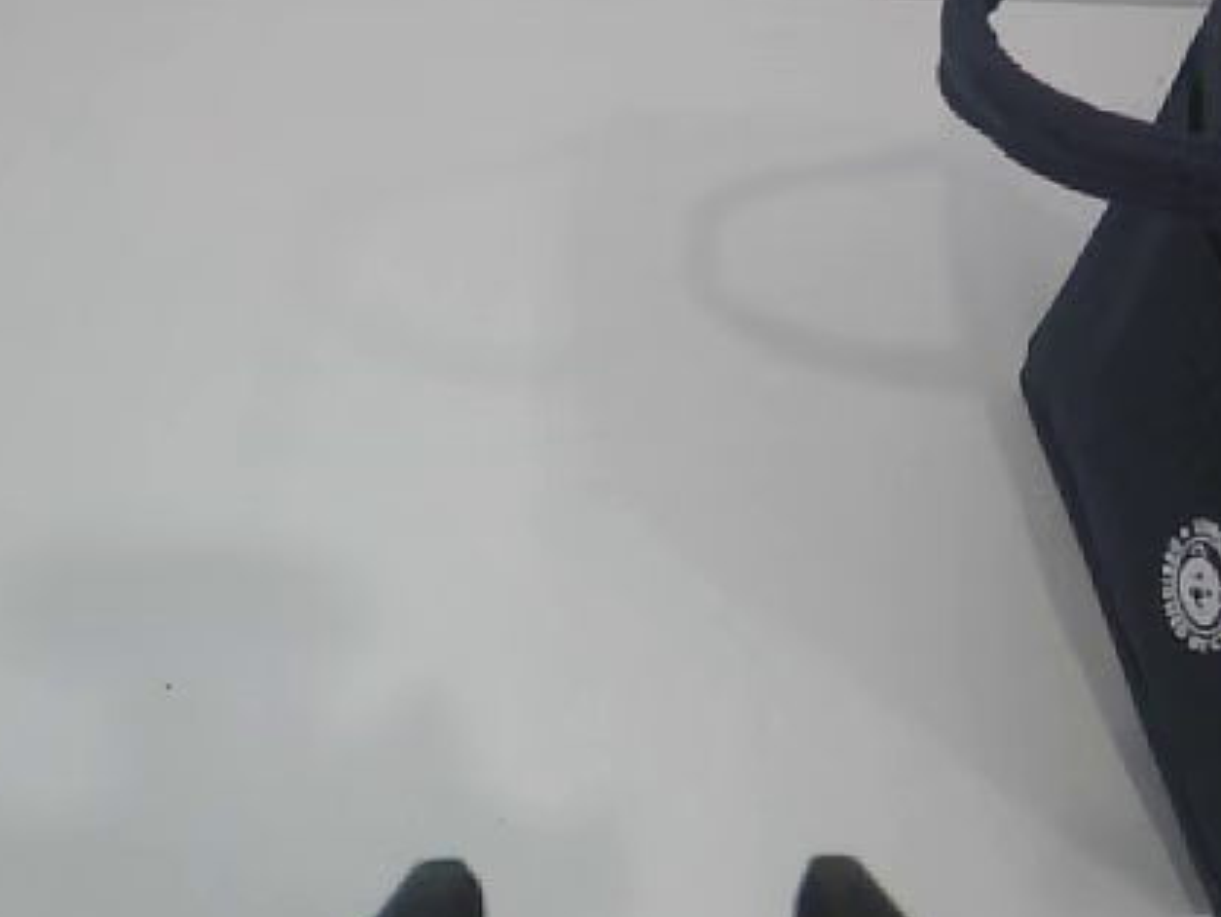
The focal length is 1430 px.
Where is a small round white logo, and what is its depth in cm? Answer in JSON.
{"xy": [1210, 588], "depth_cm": 27.6}
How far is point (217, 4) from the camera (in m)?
0.495
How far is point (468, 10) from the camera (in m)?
0.498
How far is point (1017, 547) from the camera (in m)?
0.350
